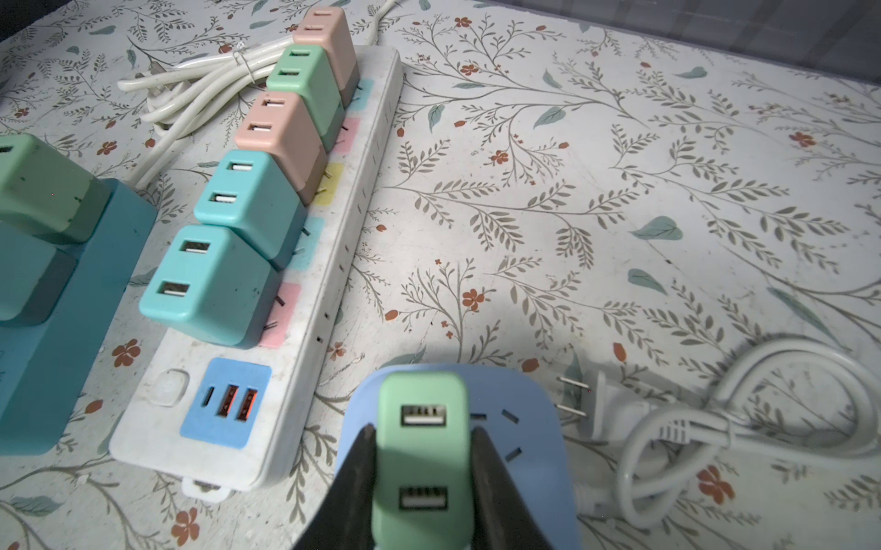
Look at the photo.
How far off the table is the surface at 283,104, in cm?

7.6 cm

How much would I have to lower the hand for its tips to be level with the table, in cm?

7.4 cm

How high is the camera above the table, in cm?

18.0 cm

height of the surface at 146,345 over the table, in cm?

0.0 cm

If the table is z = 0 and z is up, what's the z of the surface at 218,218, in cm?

7.5 cm

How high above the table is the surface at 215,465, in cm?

3.0 cm

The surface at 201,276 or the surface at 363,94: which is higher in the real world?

the surface at 201,276

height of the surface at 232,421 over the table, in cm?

3.1 cm

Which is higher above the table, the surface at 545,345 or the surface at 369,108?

the surface at 369,108

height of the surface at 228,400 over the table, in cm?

2.7 cm

